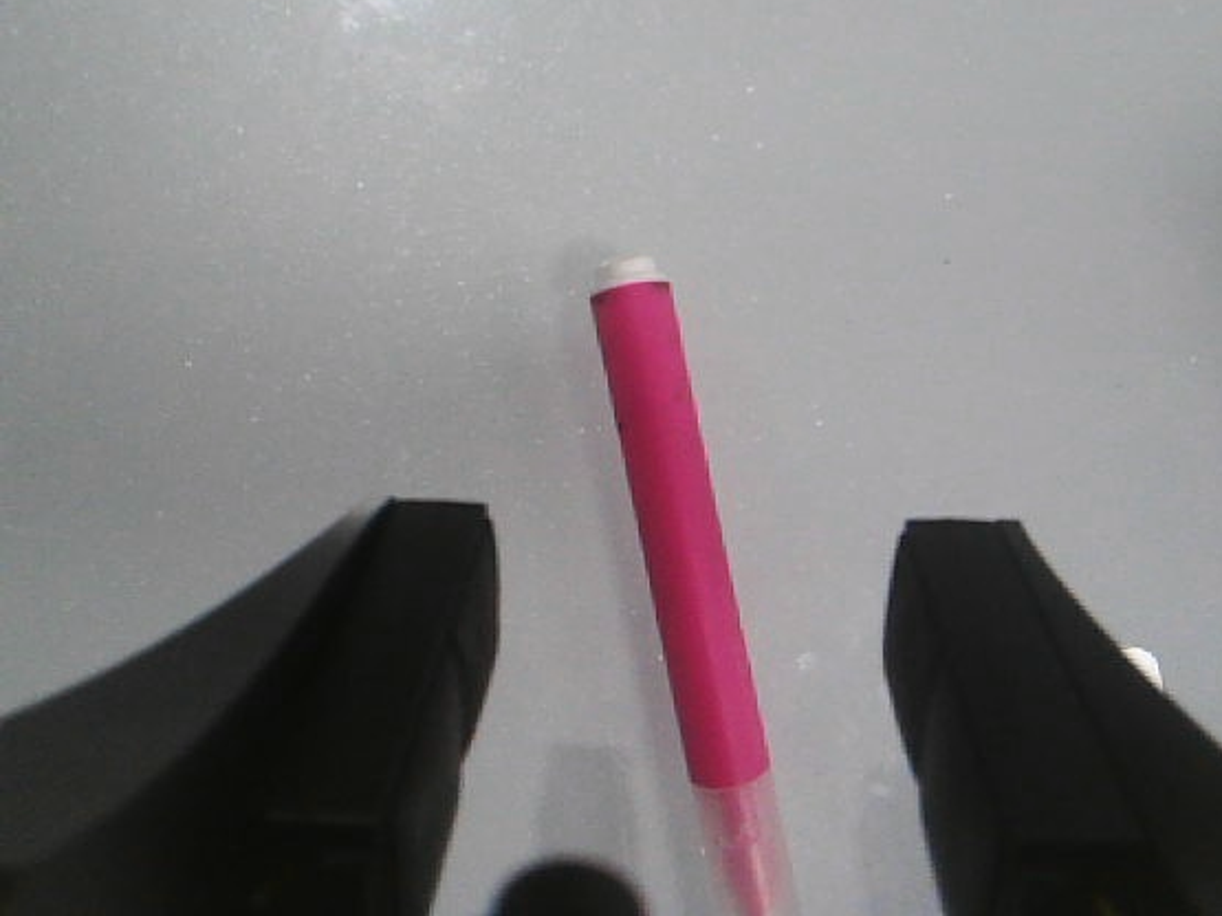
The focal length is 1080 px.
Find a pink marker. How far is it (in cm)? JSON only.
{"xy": [633, 309], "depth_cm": 19.5}
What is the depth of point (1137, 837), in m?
0.07
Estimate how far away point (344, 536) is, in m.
0.10
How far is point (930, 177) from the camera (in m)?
0.22
